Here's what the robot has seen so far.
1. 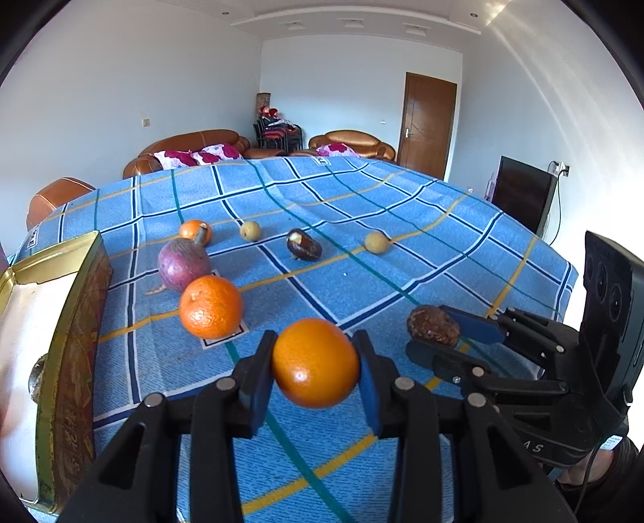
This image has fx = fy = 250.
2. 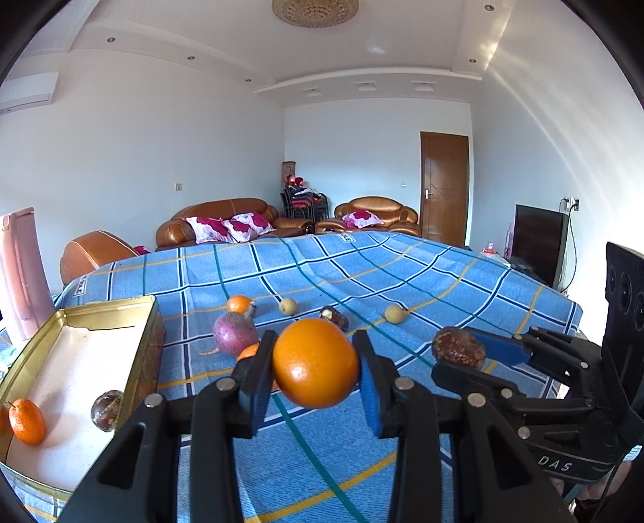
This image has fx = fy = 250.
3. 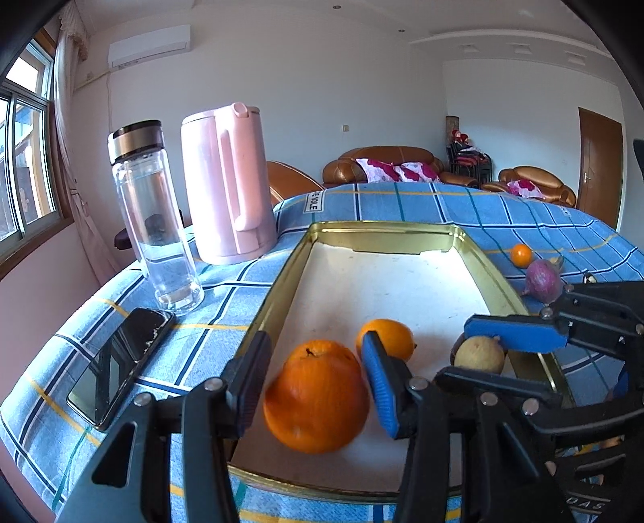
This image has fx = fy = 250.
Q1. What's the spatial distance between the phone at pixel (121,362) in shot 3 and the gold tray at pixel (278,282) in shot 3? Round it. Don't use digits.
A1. eighteen centimetres

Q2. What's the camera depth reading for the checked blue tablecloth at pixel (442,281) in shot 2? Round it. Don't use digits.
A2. forty-two centimetres

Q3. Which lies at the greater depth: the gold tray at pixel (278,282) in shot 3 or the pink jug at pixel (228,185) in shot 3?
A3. the pink jug

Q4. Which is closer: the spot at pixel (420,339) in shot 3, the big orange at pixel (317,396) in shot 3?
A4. the big orange at pixel (317,396) in shot 3

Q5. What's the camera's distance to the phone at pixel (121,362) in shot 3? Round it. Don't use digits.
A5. seventeen centimetres

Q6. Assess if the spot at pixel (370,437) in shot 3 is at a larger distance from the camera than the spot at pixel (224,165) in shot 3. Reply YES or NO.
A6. NO

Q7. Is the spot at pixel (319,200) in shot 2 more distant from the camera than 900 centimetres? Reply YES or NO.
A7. NO

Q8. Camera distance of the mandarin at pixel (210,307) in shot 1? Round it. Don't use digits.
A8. fifteen centimetres

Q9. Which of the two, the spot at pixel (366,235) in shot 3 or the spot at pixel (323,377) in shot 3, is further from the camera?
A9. the spot at pixel (366,235) in shot 3

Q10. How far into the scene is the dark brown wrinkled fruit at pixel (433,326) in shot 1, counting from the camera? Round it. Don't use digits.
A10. fourteen centimetres

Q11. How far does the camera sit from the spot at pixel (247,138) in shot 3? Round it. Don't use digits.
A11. twenty-three centimetres

